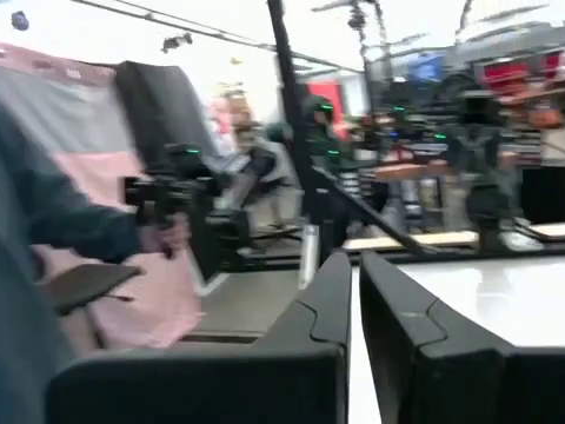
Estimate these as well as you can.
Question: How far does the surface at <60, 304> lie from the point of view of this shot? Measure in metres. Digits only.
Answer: 1.648

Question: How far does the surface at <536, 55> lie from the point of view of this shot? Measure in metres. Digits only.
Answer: 3.968

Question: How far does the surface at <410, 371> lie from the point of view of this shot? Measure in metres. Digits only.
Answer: 0.063

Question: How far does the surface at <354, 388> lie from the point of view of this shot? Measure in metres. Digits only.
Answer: 0.485

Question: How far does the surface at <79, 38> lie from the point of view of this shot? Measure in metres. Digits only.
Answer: 2.585

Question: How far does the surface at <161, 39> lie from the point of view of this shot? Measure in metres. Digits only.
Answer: 3.283

